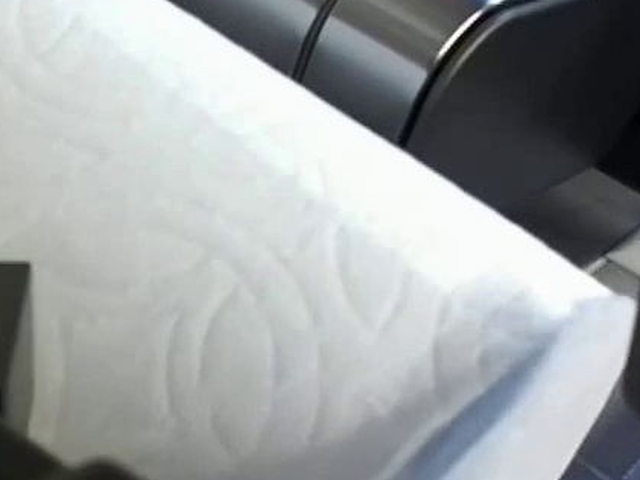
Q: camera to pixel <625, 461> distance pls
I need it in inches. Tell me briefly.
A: Pixel <625, 461> is at a depth of 26 inches.
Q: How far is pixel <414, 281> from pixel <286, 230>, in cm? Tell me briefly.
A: The real-world distance between pixel <414, 281> and pixel <286, 230> is approximately 2 centimetres.
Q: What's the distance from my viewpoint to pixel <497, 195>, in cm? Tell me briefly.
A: Pixel <497, 195> is at a depth of 50 centimetres.
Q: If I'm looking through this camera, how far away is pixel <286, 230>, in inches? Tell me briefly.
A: Relative to the camera, pixel <286, 230> sits at a depth of 7 inches.
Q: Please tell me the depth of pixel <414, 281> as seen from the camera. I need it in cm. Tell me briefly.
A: The range from the camera to pixel <414, 281> is 17 centimetres.
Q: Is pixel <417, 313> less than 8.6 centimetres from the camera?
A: No
